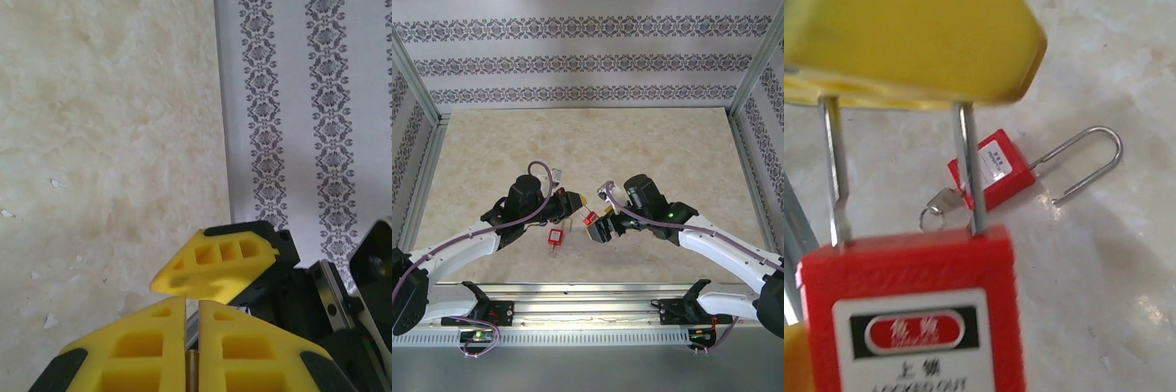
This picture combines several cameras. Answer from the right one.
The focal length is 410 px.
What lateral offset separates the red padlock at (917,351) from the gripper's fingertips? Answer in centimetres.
Left 1.5 centimetres.
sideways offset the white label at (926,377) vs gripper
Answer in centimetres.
Left 1.4 centimetres.
